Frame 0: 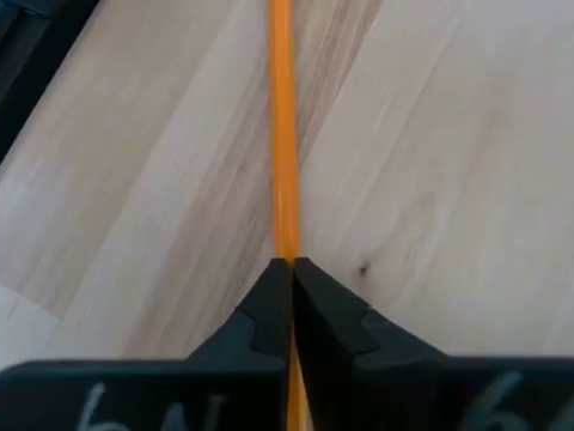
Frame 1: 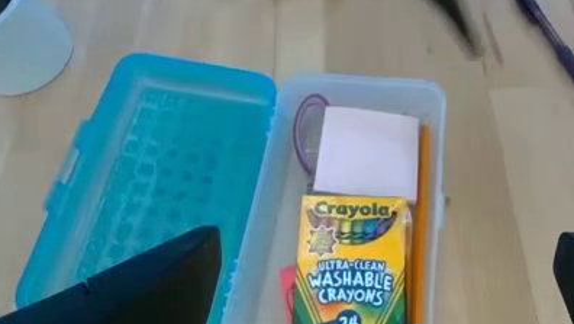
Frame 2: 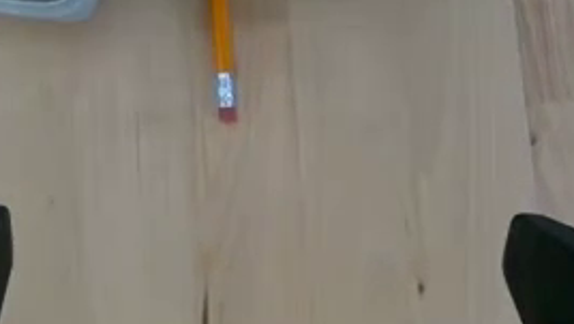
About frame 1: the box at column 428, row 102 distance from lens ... 366 mm
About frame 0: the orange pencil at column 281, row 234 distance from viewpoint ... 105 mm
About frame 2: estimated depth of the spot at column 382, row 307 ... 285 mm
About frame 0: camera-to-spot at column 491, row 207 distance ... 108 mm
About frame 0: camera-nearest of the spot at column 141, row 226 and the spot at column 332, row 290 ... The spot at column 332, row 290
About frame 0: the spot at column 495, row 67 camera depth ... 118 mm
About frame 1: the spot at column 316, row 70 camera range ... 428 mm
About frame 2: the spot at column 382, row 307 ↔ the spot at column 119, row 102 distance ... 136 mm
